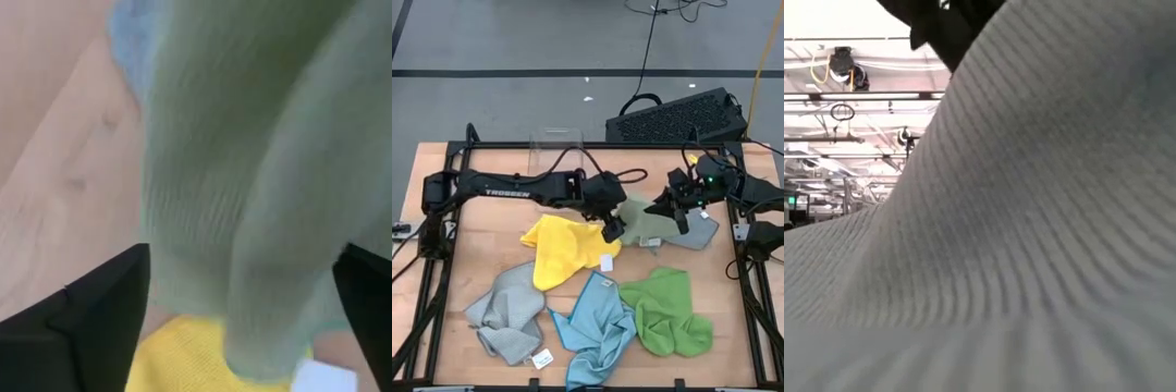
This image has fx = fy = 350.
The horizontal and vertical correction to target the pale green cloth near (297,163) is 1.1 centimetres right and 3.4 centimetres up.
